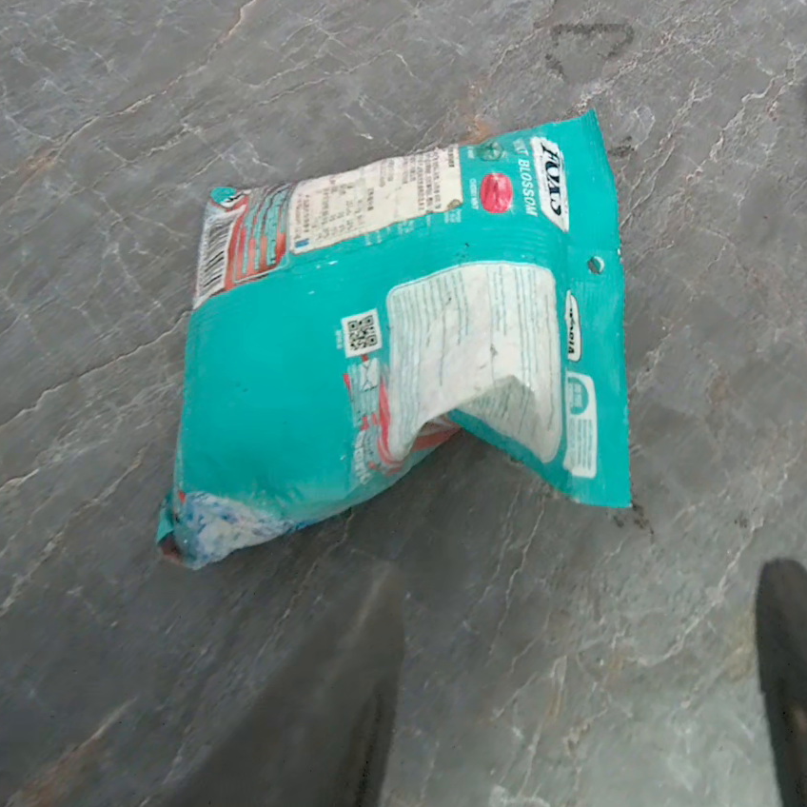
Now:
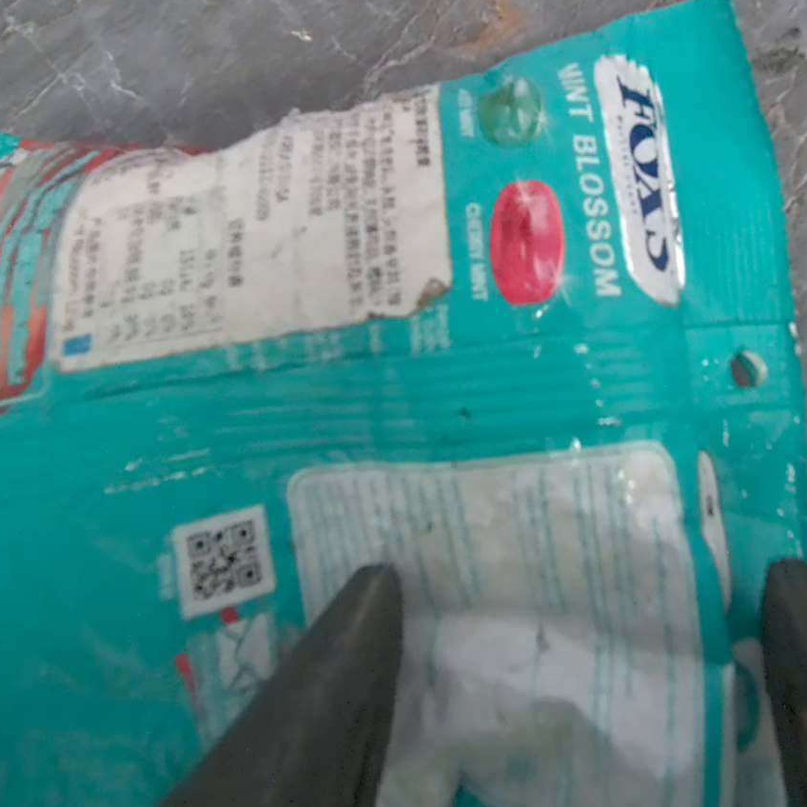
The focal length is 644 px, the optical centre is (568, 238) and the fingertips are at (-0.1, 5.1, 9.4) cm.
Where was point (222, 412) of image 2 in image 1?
[361, 261]
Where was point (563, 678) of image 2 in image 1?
[507, 365]
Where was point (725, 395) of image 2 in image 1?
[585, 274]
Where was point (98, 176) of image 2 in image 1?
[302, 186]
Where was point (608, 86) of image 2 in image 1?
[536, 145]
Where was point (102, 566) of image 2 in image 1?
[310, 334]
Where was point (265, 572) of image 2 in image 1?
[378, 339]
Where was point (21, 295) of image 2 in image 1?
[270, 230]
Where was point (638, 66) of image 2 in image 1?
[550, 139]
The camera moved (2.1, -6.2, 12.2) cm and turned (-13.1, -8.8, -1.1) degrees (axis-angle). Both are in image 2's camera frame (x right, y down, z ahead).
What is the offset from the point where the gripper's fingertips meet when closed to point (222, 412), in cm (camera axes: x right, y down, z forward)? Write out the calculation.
In image 1: (361, 261)
Lens distortion: small
With the camera's turn undone = (361, 261) rotated by (13.1, 8.8, 1.1) degrees = (464, 111)
Parallax in y = 111 - 412 = -301 px
Pixels from centre = 111 - 238 = -127 px
Depth = (focal length * move down - pixels from centre * move ahead) / parallax = (644 * (-6.2) - (-127) * 12.2) / (-301) = (-3992.8 - (-1549.4)) / (-301) = -2443.4 / (-301) = 8.1 cm
Right of the camera = (x - centre x) * depth / focal length = (222 - 568) * 8.1 / 644 = -4.4 cm
Down from the camera = (y - centre y) * depth / focal length = (412 - 238) * 8.1 / 644 = 2.2 cm
Offset = (right, down, depth) - fingertips = (-4.4, 2.2, 8.1) - (-0.1, 5.1, 9.4) = (-4.3, -2.9, -1.3) cm
Is that point where the fingertips would close? no
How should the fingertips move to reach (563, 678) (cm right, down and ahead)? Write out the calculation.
In image 1: (507, 365)
Lens distortion: small
With the camera's turn undone = (507, 365) rotated by (13.1, 8.8, 1.1) degrees = (606, 216)
Parallax in y = 216 - 678 = -462 px
Pixels from centre = 216 - 238 = -22 px
Depth = (focal length * move down - pixels from centre * move ahead) / parallax = (644 * (-6.2) - (-22) * 12.2) / (-462) = (-3992.8 - (-268.4)) / (-462) = -3724.4 / (-462) = 8.1 cm
Right of the camera: about -0.1 cm
Down from the camera: about 5.2 cm
Offset = (right, down, depth) - fingertips = (-0.1, 5.2, 8.1) - (-0.1, 5.1, 9.4) = (0.0, 0.1, -1.3) cm
Is that point where the fingertips would close? yes
